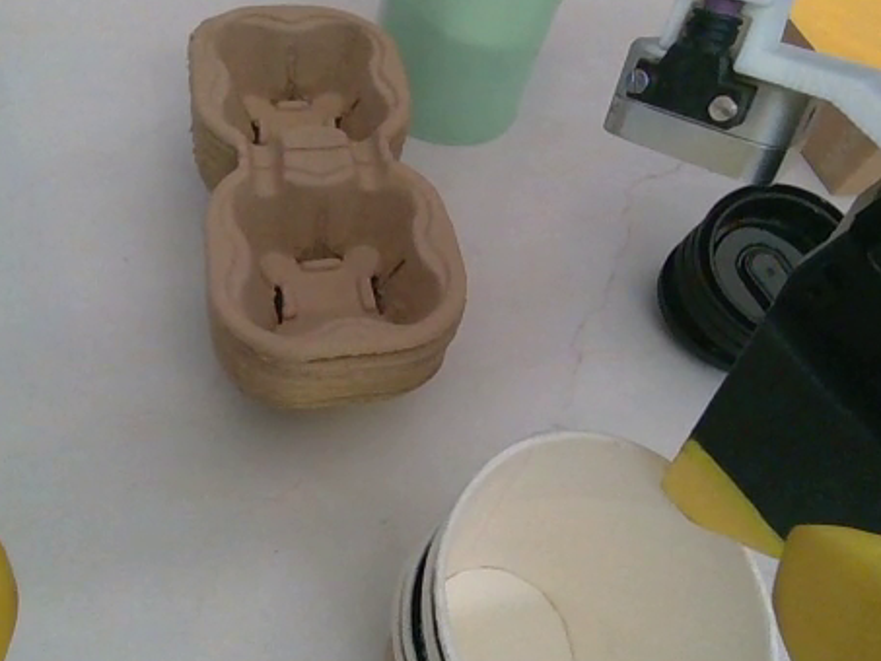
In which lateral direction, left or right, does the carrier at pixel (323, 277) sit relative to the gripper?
For the carrier at pixel (323, 277), it's left.

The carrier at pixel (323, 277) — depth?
It's about 36.0 centimetres away.

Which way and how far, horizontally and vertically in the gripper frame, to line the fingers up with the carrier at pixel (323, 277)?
It's 3.0 centimetres left and 8.1 centimetres down.

